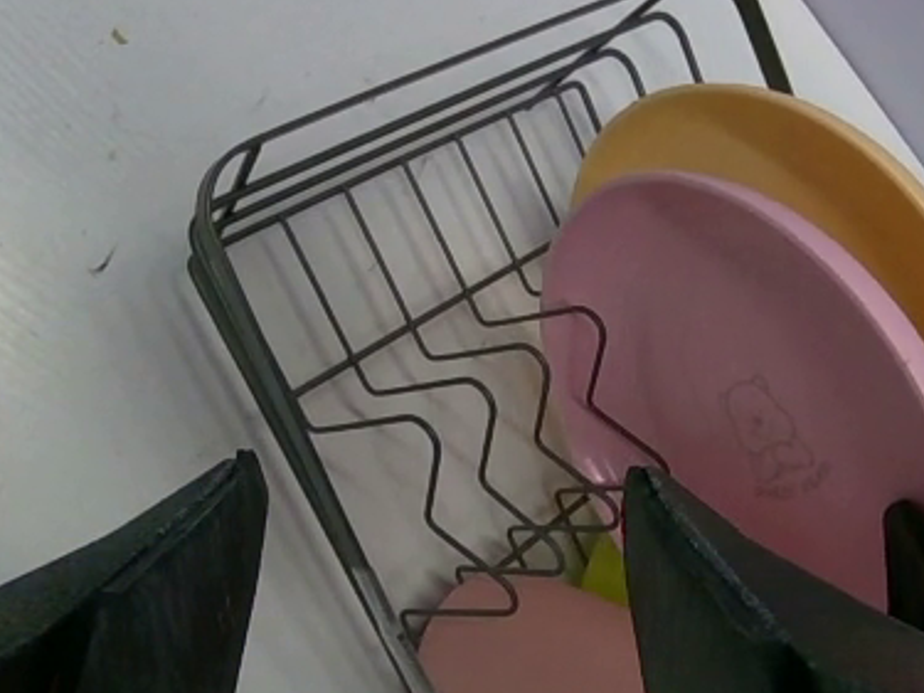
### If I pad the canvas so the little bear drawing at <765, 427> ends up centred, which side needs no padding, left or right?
Left.

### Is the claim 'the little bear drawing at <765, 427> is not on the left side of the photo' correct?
Yes.

